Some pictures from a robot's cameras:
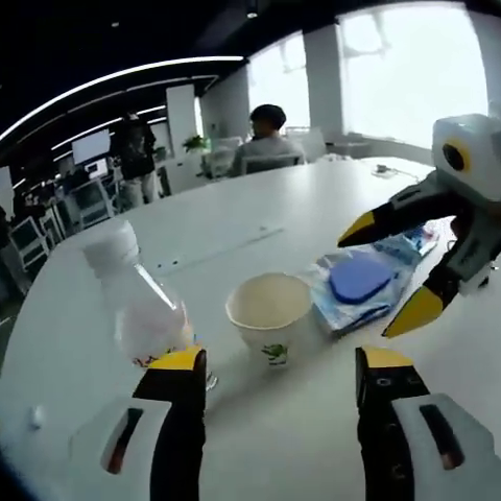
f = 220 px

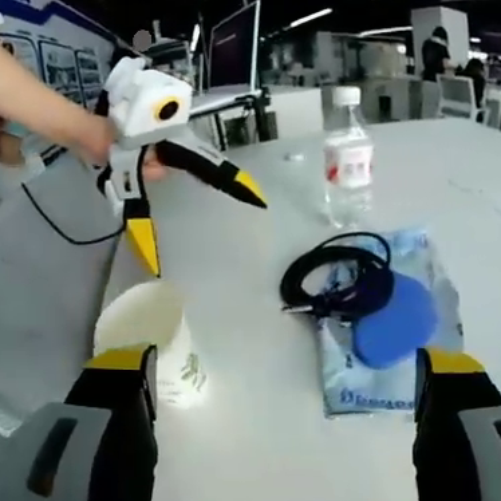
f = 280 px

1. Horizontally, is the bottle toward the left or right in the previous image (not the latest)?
Left
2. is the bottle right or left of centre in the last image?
Right
